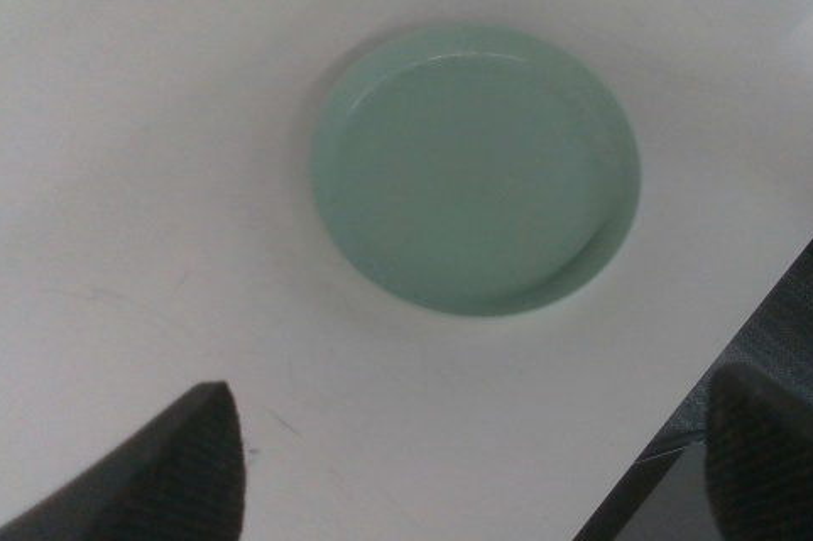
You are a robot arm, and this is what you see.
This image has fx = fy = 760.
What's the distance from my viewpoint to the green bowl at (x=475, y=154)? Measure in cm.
~44.6 centimeters
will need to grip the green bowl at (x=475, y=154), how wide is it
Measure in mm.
~184 millimeters
